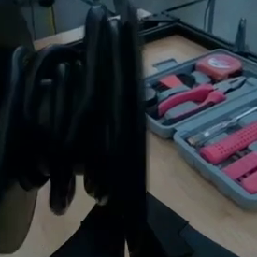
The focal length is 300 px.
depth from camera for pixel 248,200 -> ~29.1 cm
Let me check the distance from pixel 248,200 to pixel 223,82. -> ~21.6 cm
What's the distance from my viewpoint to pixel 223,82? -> ~46.0 cm
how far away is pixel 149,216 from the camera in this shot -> ~7.8 cm
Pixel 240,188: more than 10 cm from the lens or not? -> yep
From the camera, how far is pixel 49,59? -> ~8.9 cm
